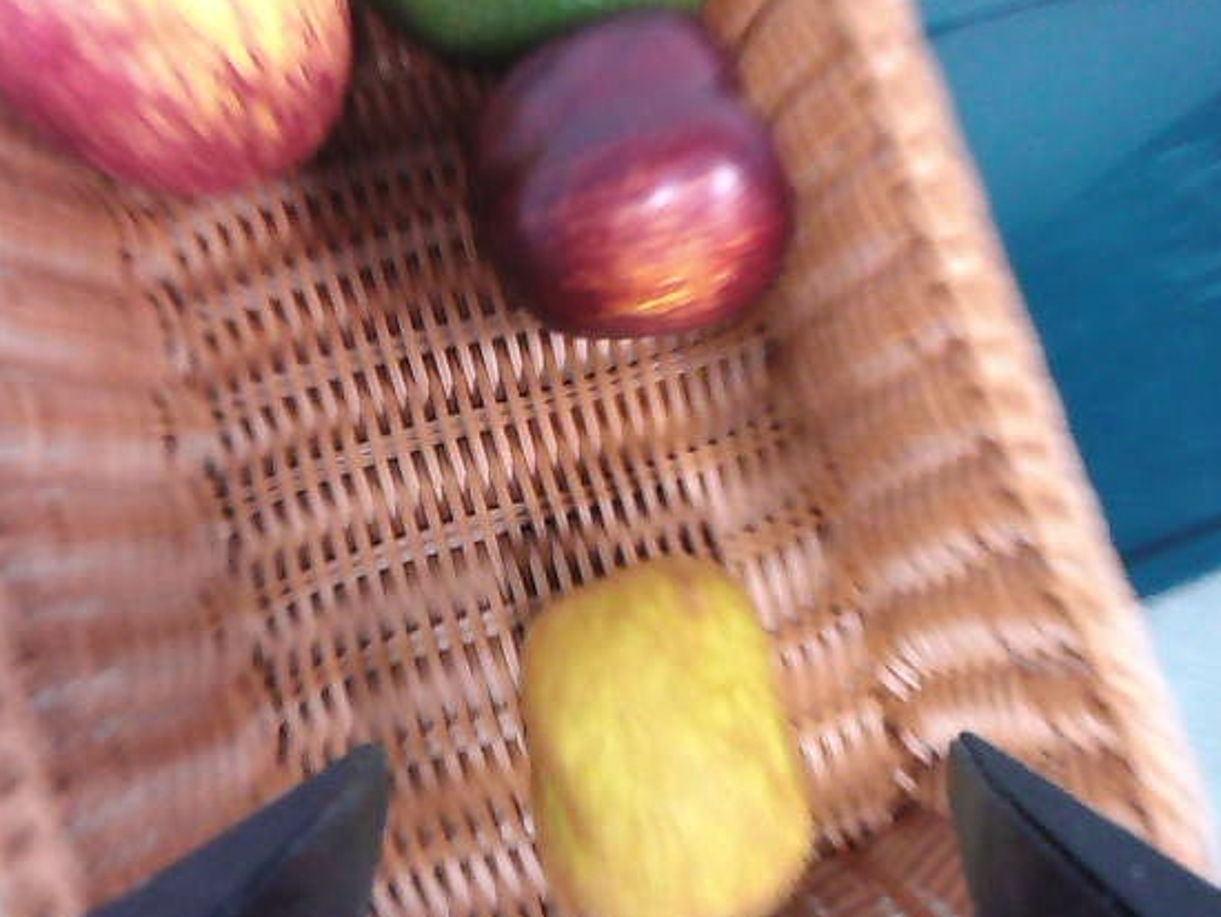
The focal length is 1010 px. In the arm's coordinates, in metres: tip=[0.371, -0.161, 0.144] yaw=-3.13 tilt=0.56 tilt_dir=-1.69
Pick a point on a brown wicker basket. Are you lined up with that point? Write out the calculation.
Brown wicker basket: at (278, 478)
Going straight down, the gripper lands at: (652, 754)
Error right in the picture ≈ -0.080 m
Error up in the picture ≈ 0.059 m
Picture right, in the arm's axes = (cos(yaw), sin(yaw)) = (cos(-3.13), sin(-3.13)) = (-1.000, -0.012)
Picture up, in the arm's axes = (-sin(yaw), cos(yaw)) = (0.012, -1.000)
Move = error right × picture right + error up × picture up = -0.080 × (-1.000, -0.012) + 0.059 × (0.012, -1.000) = (0.081, -0.058) m
Goal = tip + move = (0.371, -0.161) + (0.081, -0.058) = (0.452, -0.219) m
Length of the move = √(0.081² + (-0.058)²) = 0.100 m
Lined up (within 0.02 m)? 0.100 ≥ 0.02, so no
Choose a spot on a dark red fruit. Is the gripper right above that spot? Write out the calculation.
Dark red fruit: at (633, 203)
Going straight down, the gripper lands at: (652, 754)
Error right in the picture ≈ -0.004 m
Error up in the picture ≈ 0.099 m
Picture right, in the arm's axes = (cos(yaw), sin(yaw)) = (cos(-3.13), sin(-3.13)) = (-1.000, -0.012)
Picture up, in the arm's axes = (-sin(yaw), cos(yaw)) = (0.012, -1.000)
Move = error right × picture right + error up × picture up = -0.004 × (-1.000, -0.012) + 0.099 × (0.012, -1.000) = (0.005, -0.099) m
Goal = tip + move = (0.371, -0.161) + (0.005, -0.099) = (0.376, -0.260) m
Length of the move = √(0.005² + (-0.099)²) = 0.099 m
Lined up (within 0.02 m)? 0.099 ≥ 0.02, so no
